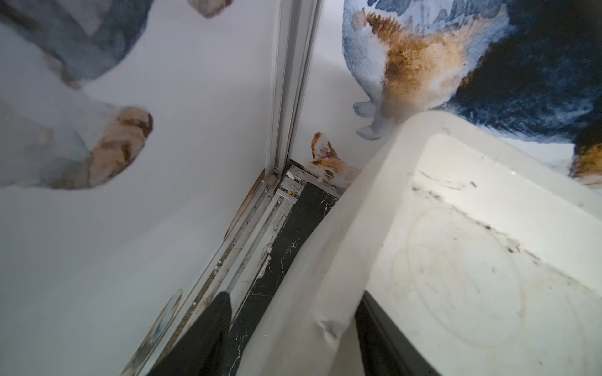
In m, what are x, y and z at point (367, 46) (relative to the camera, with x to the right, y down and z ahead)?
(0.071, -0.124, 0.203)

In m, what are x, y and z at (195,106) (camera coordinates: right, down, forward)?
(-0.073, -0.054, 0.156)

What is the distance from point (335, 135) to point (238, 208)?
0.618ft

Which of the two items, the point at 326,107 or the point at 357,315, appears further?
the point at 326,107

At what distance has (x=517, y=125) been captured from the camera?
197 millimetres

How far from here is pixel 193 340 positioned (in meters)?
0.069

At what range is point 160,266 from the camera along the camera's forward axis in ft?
0.695

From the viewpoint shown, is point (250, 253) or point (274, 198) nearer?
point (250, 253)

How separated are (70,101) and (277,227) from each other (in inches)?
11.56

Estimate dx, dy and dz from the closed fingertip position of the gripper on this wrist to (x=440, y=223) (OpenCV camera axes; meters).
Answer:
(0.087, -0.028, 0.030)

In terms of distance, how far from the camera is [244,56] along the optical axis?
0.180m

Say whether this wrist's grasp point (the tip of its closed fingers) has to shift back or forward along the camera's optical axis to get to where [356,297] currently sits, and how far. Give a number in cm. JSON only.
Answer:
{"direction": "back", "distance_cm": 1.9}

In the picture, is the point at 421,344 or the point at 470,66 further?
the point at 470,66

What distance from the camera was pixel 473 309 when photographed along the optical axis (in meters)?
0.112

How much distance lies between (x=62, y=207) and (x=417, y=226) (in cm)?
18.6

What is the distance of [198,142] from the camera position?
7.08 inches

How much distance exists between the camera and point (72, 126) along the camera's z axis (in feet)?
0.296

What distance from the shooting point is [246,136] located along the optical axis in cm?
24.7

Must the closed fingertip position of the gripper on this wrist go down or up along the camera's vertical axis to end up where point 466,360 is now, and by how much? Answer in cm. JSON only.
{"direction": "down", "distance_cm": 3.1}

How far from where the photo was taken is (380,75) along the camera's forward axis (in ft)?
0.712

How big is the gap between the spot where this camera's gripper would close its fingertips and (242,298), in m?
0.244

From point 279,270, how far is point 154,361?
0.673 ft

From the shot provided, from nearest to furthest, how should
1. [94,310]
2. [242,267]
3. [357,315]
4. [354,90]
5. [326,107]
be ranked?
1. [357,315]
2. [94,310]
3. [354,90]
4. [326,107]
5. [242,267]

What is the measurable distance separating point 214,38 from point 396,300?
18.5 centimetres

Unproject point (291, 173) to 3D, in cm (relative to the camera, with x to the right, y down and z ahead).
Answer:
(-0.6, -1.9, 40.0)

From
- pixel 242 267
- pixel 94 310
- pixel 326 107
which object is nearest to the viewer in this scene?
pixel 94 310

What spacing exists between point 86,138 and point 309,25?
18.9 centimetres
